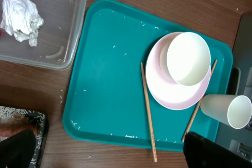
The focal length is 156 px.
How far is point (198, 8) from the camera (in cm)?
40.2
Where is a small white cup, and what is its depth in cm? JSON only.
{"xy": [227, 110], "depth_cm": 33.8}
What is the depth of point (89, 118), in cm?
34.2
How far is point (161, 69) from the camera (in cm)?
36.4
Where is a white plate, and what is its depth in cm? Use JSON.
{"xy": [167, 91], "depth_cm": 38.3}
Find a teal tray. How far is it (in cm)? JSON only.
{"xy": [109, 67], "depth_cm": 34.6}
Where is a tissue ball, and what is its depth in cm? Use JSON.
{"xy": [20, 17], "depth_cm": 25.3}
